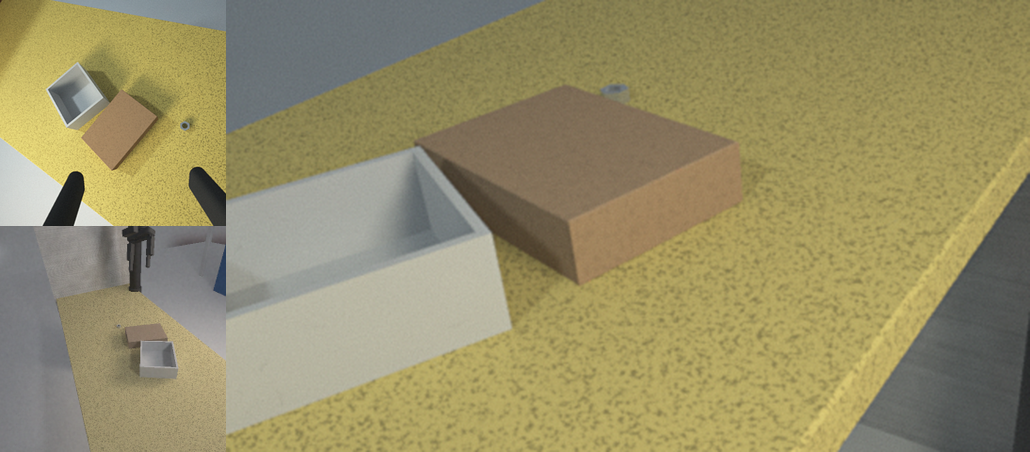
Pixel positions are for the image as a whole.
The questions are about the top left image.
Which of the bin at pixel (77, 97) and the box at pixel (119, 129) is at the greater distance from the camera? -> The bin
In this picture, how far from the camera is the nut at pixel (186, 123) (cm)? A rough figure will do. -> 35 cm
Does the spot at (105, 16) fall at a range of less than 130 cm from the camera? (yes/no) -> Yes
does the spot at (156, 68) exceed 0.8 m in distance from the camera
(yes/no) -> No
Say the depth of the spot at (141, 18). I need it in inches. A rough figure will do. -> 18 in
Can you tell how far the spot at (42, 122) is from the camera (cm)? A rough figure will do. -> 51 cm
